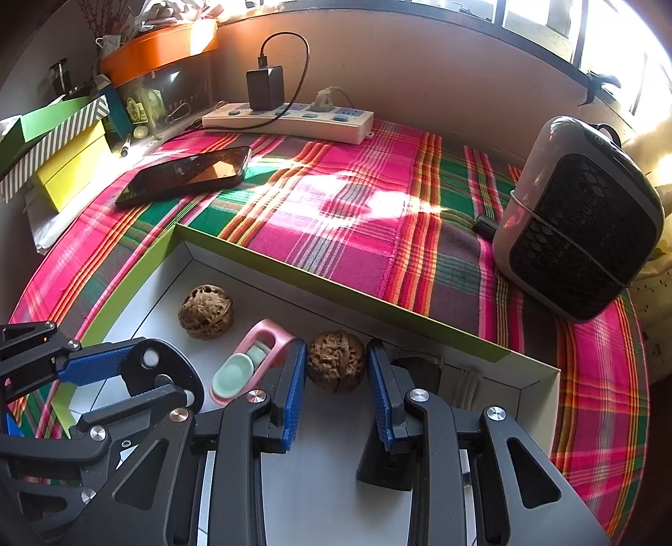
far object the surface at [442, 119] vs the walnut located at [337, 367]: The surface at [442, 119]
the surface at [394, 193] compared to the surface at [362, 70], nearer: The surface at [394, 193]
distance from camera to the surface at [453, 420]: 6.4 centimetres
